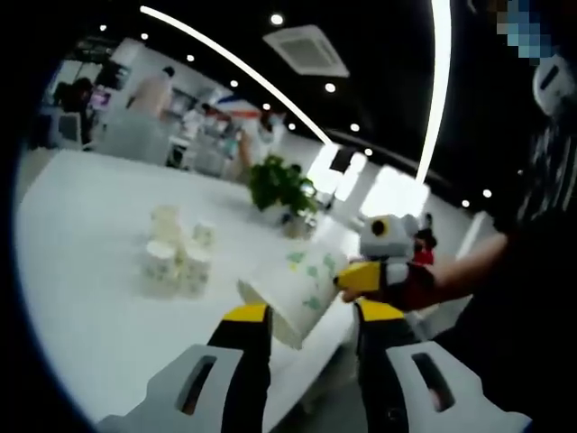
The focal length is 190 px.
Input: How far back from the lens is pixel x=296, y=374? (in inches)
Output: About 9.5 in from the camera.
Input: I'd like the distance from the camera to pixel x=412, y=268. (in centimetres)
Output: It's about 21.9 cm away.
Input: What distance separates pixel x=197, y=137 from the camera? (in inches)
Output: That's 88.2 in.
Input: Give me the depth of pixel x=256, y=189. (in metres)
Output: Depth: 0.840 m.
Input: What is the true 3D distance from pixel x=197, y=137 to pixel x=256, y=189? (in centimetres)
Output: Best guess: 222.8 cm.
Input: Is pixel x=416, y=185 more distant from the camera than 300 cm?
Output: yes
